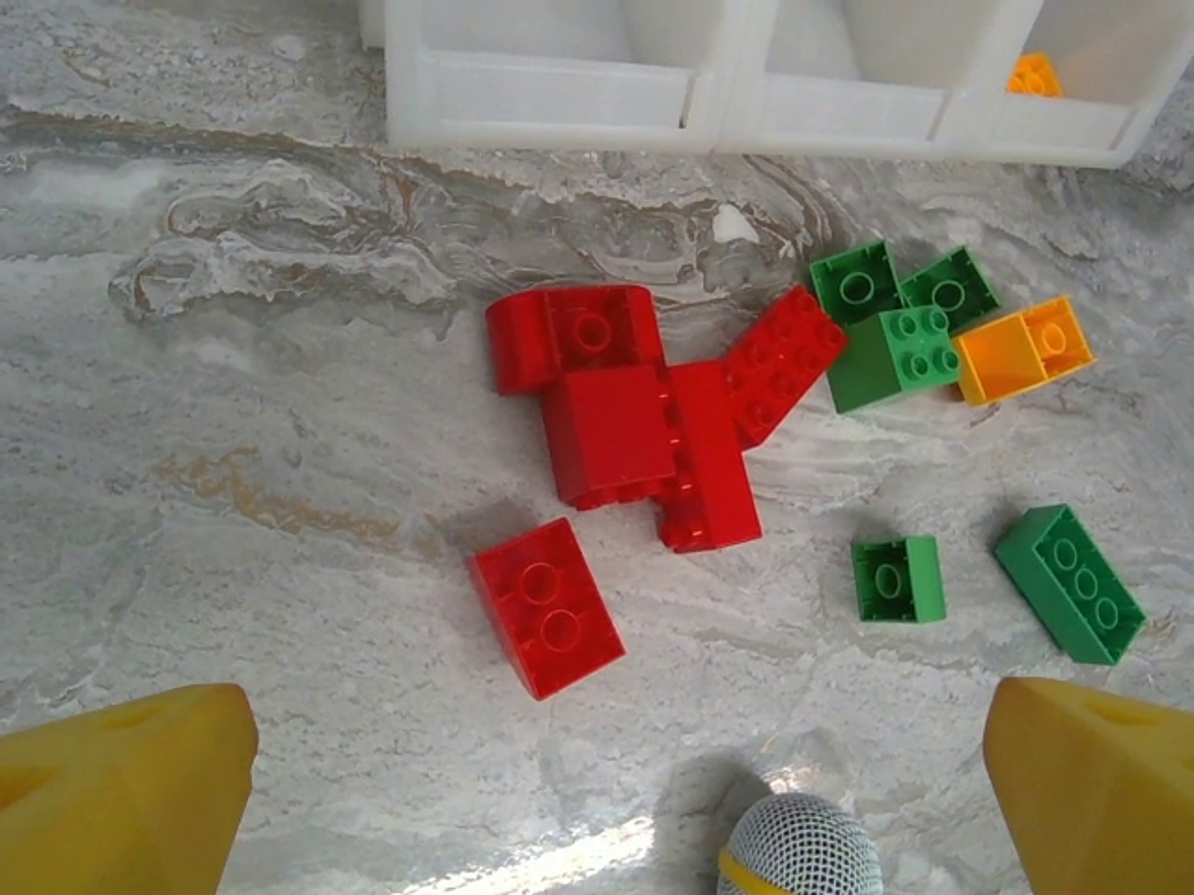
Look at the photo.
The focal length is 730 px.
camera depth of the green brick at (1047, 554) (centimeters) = 30.8
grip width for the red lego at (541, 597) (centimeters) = 3.3
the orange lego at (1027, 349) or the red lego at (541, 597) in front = red lego
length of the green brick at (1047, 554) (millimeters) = 69
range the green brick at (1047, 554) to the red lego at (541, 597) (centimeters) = 22.2
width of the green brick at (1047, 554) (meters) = 0.037
